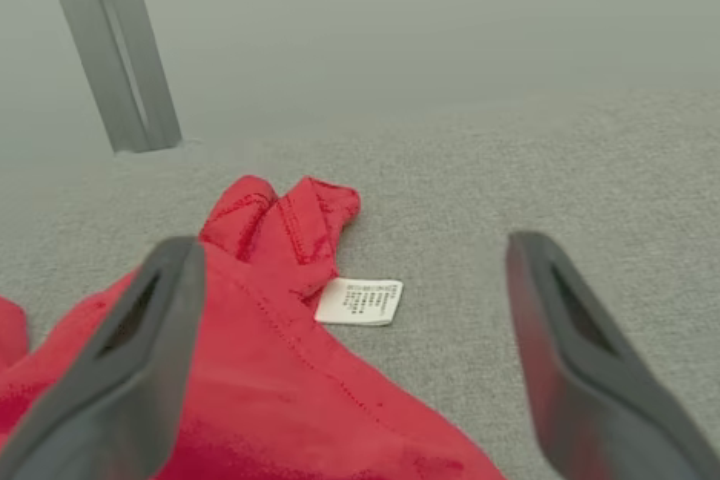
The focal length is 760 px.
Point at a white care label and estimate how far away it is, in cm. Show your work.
Pixel: (358, 301)
Edges: (318, 300), (397, 303)
Size in the image = √((397 − 318)² + (303 − 300)²) = 79 px
Actual size ≈ 3.1 cm
Distance from the camera = focal length × actual size / size in the image = 760 × 3.1 / 79 = 29.8 cm
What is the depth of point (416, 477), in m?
0.206
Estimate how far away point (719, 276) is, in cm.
28.7
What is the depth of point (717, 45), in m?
0.750
